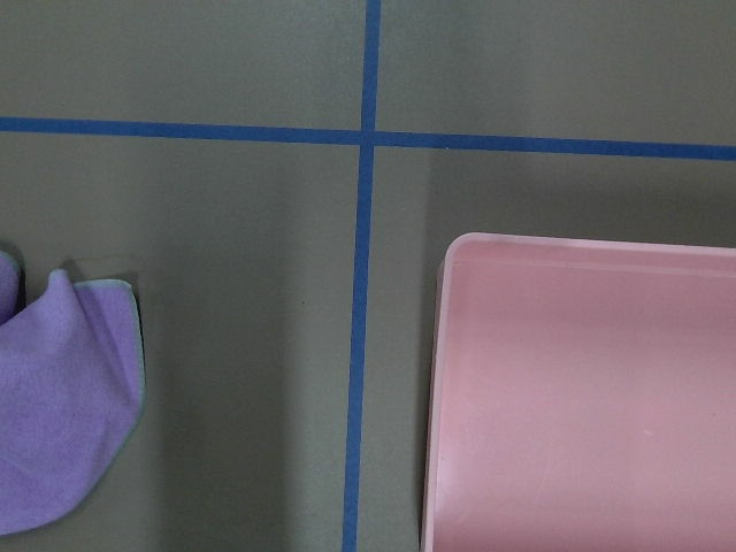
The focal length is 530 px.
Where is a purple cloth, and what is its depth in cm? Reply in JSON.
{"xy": [70, 347], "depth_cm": 33.3}
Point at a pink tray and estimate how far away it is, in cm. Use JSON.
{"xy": [583, 413], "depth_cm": 37.0}
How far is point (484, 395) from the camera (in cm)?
37.0
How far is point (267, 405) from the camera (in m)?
0.374
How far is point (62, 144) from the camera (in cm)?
37.3
